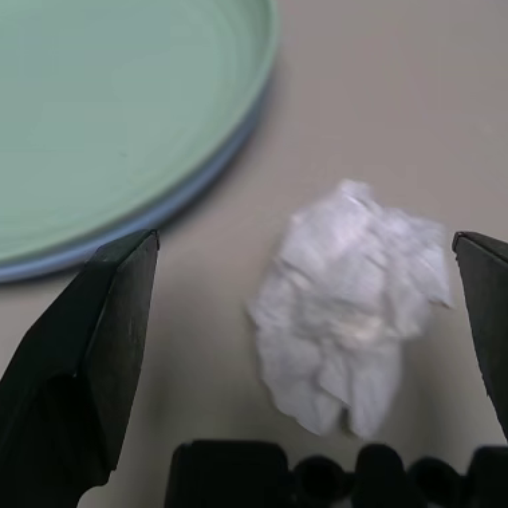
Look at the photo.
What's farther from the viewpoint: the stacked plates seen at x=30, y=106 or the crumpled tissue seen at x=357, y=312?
stacked plates
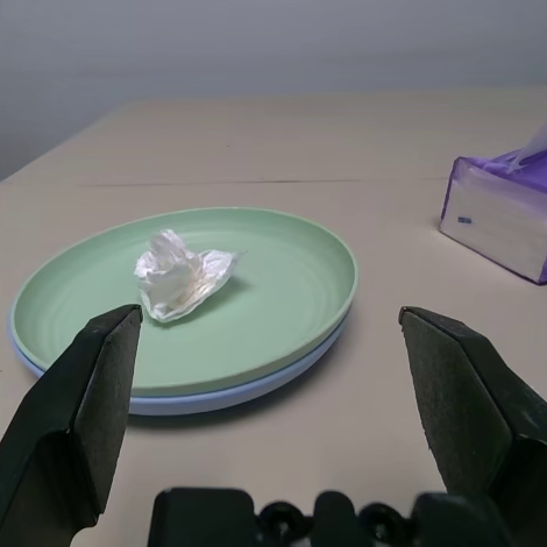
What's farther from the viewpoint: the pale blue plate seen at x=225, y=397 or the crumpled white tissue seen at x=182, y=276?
crumpled white tissue
